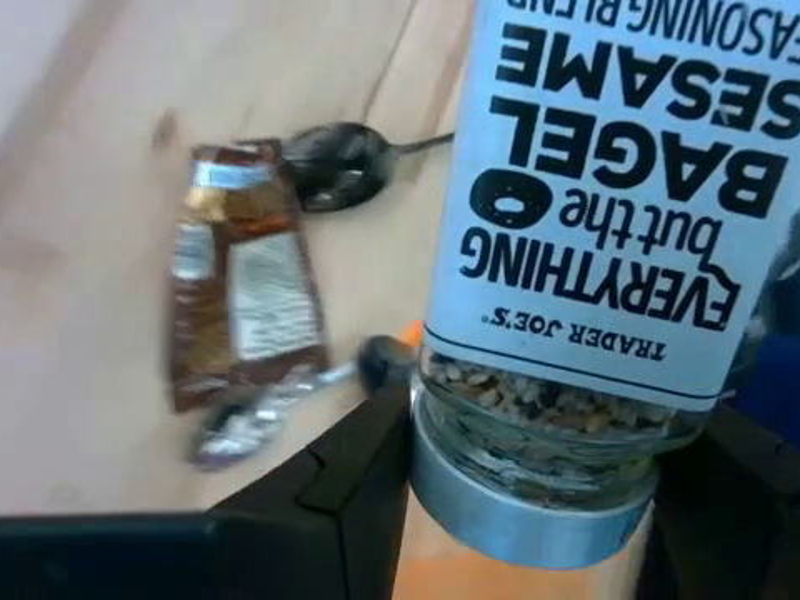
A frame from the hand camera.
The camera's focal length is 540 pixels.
If the image were mirrored left-to-right, which side would the bottle located at column 644, row 110 be on relative to the brown snack bar located at column 247, row 319, left or right?
left
If the image were mirrored left-to-right, which side would the brown snack bar located at column 247, row 319 be on relative to the bottle located at column 644, row 110, left or right?
right
Which side of the photo, bottom or top, should a crop start from so that the brown snack bar located at column 247, row 319 disappears before the bottle located at column 644, row 110?
bottom
If the camera moved only as far as the brown snack bar located at column 247, row 319 is away, would it still fall short of the bottle located at column 644, row 110?
no
